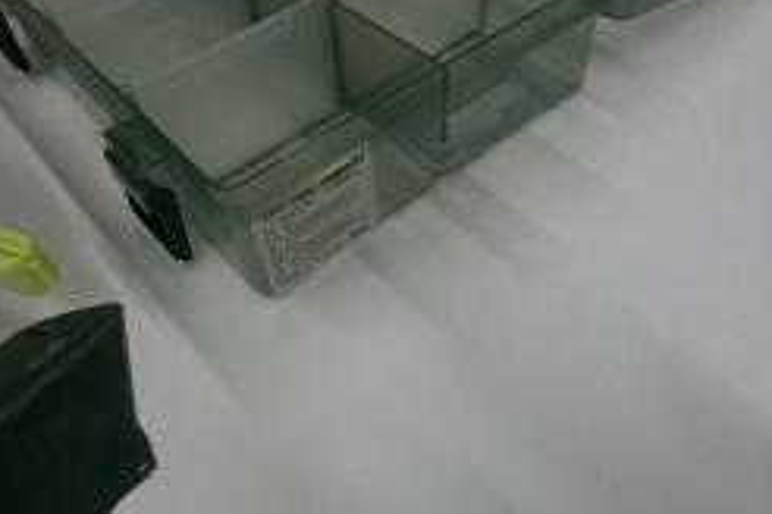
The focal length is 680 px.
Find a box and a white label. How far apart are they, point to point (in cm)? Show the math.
Box: at (302, 54), depth ~ 19.4 cm
White label: at (309, 227), depth ~ 16.8 cm
Difference across the image ~ 5.2 cm
Depth difference = 19.4 - 16.8 = 2.6 cm
Straight-line distance = sqrt(difference across the image**2 + depth difference**2) = sqrt(5.2**2 + 2.6**2) = 5.8 cm
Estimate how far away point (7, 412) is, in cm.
6.4
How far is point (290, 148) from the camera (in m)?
0.21
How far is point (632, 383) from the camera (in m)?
0.16
